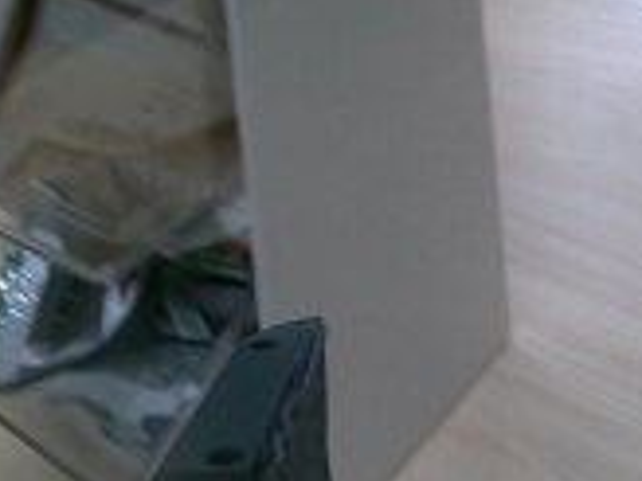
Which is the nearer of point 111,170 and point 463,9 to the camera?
point 111,170

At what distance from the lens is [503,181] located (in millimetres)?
408

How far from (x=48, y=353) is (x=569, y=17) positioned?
382mm

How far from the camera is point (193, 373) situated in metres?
0.251

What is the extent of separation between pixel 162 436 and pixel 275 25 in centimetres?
11.9

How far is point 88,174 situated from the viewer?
17.4cm

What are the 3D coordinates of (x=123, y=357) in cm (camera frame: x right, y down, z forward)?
(-5.8, 3.6, 26.3)

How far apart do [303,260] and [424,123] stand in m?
0.056

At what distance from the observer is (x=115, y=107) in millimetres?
175

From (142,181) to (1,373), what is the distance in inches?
4.52

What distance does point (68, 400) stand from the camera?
257mm

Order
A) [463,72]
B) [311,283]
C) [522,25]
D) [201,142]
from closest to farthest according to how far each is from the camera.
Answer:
[201,142]
[311,283]
[463,72]
[522,25]

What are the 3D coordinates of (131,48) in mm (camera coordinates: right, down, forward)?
(-35, -36, 173)

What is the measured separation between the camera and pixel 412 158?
24.2cm

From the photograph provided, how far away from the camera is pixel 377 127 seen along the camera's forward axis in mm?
227

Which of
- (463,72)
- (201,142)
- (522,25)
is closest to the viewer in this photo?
(201,142)

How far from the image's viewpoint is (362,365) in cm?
25.2

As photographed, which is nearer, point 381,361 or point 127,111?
point 127,111

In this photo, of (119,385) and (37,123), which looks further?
(119,385)

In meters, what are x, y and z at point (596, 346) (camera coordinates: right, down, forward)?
(0.105, 0.040, 0.313)

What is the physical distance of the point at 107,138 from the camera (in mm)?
175

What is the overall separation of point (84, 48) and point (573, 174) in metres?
0.284

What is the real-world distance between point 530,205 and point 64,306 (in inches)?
8.40
